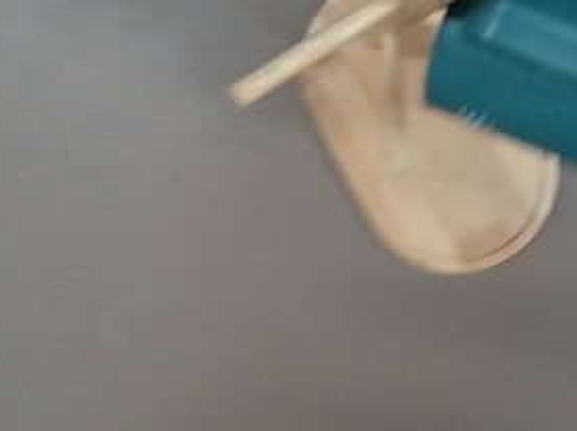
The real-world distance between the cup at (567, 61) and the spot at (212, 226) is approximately 32.5 centimetres.
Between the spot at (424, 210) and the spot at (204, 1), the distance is 20.8 centimetres.
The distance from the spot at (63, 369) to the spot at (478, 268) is 30.1 centimetres.
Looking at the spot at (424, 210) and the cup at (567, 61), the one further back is the spot at (424, 210).
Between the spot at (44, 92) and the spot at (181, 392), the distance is 23.0 centimetres.
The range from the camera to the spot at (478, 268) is 56.0 centimetres.
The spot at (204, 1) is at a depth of 54.8 centimetres.
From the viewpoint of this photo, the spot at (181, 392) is 58.5 centimetres away.
